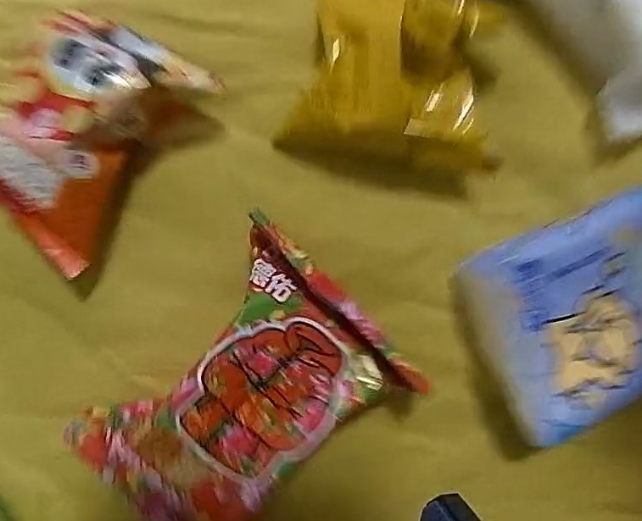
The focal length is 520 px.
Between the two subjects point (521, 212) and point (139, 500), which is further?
point (521, 212)

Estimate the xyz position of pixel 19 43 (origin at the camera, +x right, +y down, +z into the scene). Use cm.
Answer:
(-12.3, -10.2, 18.7)

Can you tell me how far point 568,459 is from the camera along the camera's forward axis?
0.18 m

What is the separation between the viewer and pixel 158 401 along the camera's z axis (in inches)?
6.93

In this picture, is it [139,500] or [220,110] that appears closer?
[139,500]

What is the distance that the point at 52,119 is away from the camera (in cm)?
17.0

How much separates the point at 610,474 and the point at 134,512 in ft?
0.65

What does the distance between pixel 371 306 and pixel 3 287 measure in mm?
142

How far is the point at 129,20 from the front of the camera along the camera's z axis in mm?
193

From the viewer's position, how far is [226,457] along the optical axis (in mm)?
169

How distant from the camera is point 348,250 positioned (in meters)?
0.19

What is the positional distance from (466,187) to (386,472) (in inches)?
4.34

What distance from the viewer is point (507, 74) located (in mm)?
198

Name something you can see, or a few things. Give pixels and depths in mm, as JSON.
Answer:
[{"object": "orange packet", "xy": [64, 142], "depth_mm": 170}, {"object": "red packet", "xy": [250, 396], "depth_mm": 174}]

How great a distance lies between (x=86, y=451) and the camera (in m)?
0.17

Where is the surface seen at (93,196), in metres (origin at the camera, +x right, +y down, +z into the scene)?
(-0.081, -0.025, 0.175)

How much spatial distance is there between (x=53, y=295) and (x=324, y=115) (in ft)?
0.40
